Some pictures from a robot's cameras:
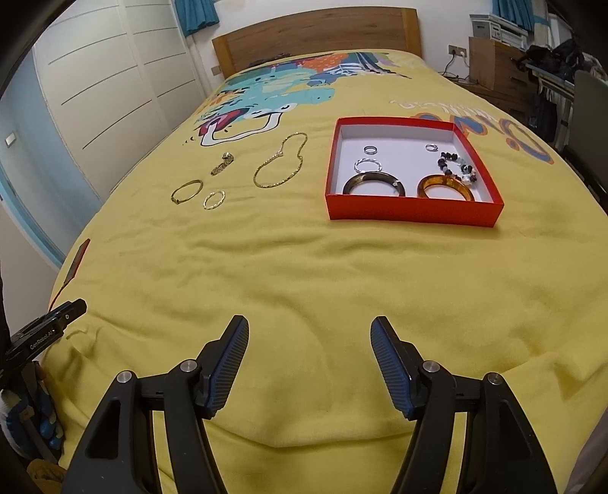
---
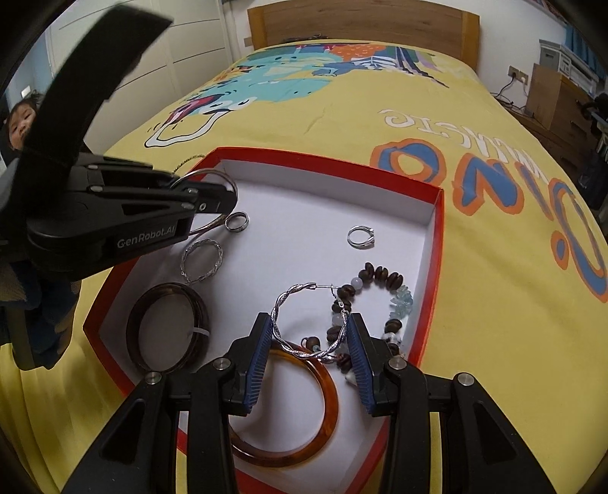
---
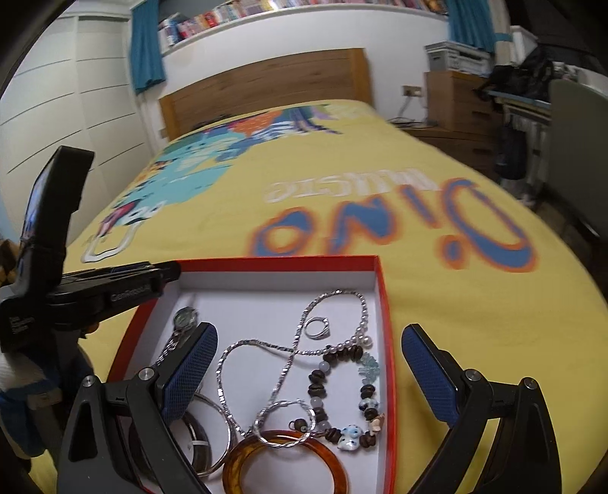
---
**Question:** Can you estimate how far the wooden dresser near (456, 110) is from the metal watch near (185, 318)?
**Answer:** around 1650 mm

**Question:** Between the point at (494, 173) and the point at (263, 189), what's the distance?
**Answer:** around 1721 mm

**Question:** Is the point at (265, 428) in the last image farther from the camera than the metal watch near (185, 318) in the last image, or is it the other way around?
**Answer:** the metal watch near (185, 318) in the last image

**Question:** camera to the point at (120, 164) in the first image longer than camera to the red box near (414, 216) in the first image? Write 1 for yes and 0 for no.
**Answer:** 1

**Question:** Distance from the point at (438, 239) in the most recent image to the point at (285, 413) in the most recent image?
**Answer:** around 217 mm

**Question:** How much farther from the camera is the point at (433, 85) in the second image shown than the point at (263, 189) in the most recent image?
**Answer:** 94 mm

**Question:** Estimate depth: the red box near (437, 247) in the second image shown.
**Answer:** around 118 mm

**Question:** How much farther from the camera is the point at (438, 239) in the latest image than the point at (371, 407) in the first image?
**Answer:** 84 mm

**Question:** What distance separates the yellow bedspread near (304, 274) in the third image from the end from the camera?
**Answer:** around 222 mm

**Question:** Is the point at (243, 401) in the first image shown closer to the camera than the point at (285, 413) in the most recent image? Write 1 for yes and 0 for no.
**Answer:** 0

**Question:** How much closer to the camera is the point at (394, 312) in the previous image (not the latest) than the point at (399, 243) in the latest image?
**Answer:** 97 mm

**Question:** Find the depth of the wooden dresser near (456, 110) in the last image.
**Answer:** around 1027 mm

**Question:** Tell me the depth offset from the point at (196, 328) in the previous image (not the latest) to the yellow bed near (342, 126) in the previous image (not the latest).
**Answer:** around 139 mm

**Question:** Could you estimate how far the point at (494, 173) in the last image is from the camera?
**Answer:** around 1224 mm

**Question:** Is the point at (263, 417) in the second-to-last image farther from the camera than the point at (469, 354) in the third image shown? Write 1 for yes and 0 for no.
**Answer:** 0

